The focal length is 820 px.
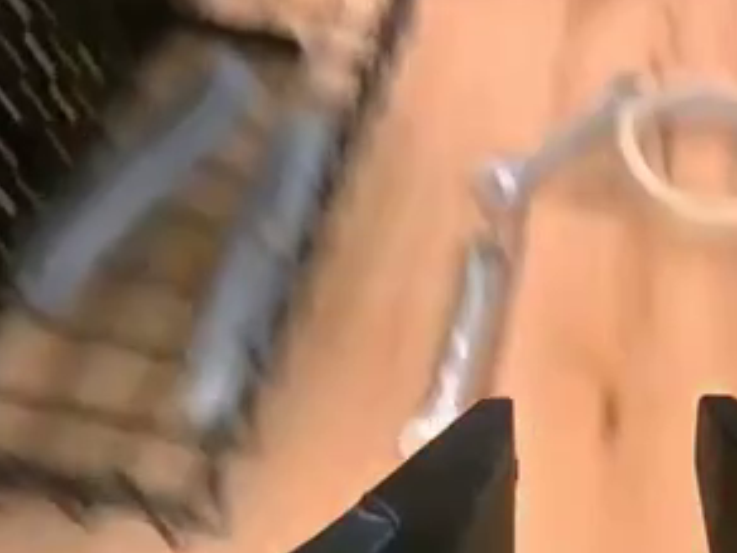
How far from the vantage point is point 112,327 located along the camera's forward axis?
365 millimetres

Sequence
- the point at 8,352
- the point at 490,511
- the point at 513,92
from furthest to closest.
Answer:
the point at 513,92
the point at 8,352
the point at 490,511

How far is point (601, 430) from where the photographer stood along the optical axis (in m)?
0.336

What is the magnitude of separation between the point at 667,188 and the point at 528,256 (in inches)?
3.26

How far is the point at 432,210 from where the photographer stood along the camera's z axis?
0.404 metres

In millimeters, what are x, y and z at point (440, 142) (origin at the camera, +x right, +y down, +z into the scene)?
(39, -70, 431)

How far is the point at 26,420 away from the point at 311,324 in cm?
11.4

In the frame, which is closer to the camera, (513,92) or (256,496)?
(256,496)

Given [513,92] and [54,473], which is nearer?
[54,473]

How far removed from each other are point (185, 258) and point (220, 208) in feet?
0.099

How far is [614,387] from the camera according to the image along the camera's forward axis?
0.347 metres

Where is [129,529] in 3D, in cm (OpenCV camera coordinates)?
(-8.6, 9.4, 32.4)

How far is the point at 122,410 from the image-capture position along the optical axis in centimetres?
34.7

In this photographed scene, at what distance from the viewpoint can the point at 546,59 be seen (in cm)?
46.5

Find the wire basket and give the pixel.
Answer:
[104, 342]

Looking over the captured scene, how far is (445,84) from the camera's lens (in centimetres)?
45.3

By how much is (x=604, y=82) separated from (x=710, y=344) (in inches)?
6.91

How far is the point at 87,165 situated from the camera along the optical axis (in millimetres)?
392
